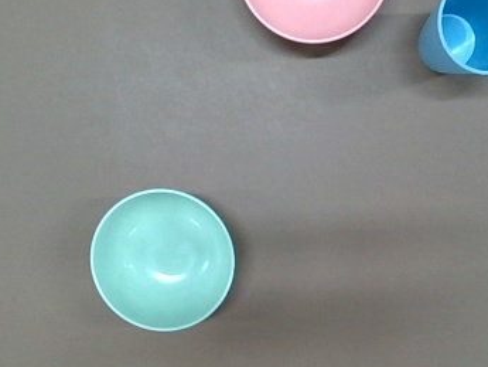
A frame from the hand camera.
If the image centre were the origin and the x-axis pointed right, would the blue cup's x value be positive or negative? Answer: positive
Cutting the print down the middle and keeping only the right piece, would you still have most of the blue cup? Answer: yes
